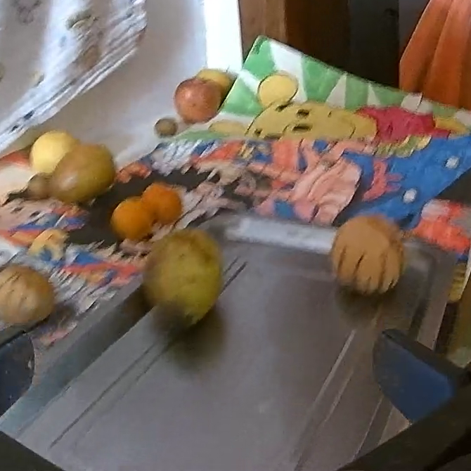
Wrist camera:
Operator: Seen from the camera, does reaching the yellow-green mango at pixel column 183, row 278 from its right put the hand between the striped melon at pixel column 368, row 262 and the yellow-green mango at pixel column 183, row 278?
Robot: yes
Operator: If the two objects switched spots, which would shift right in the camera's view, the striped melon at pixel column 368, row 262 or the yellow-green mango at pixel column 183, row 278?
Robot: the yellow-green mango
